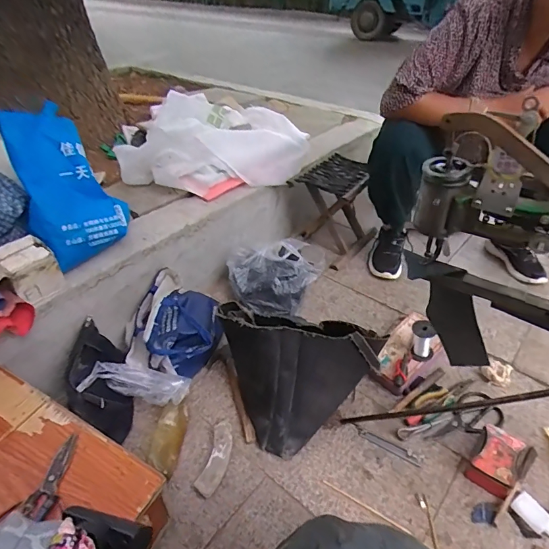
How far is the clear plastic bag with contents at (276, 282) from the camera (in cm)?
127.9
